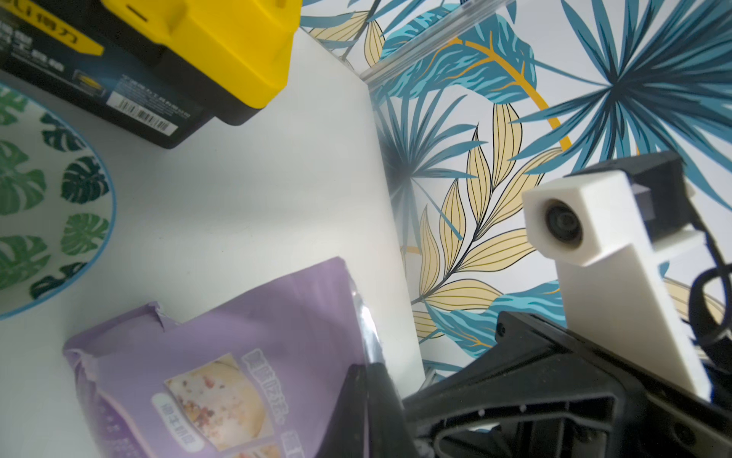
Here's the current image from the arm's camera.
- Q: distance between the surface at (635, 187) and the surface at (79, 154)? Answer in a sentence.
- That's roughly 29 cm.
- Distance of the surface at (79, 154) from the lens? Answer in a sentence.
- That's 16 cm.
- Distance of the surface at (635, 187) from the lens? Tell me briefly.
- About 9 cm.
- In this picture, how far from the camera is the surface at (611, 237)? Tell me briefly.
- About 9 cm.
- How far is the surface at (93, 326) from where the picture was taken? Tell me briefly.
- About 18 cm from the camera.
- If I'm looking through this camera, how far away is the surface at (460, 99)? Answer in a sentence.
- The camera is 60 cm from the surface at (460, 99).
